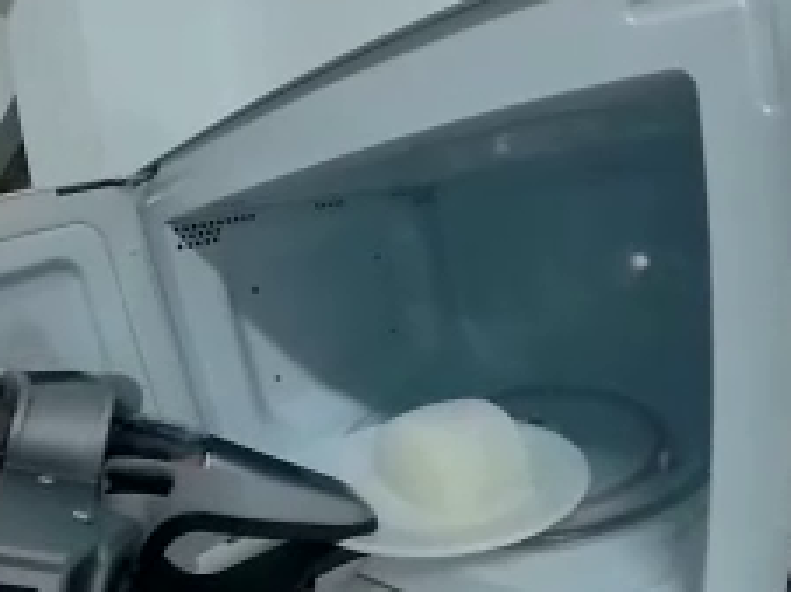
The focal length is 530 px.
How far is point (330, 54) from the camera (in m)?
0.527
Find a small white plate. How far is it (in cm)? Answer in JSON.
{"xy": [407, 530], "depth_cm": 22.7}
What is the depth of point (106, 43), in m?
0.503
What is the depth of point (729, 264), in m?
0.120
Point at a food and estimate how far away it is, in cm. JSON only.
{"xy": [453, 464], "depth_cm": 24.4}
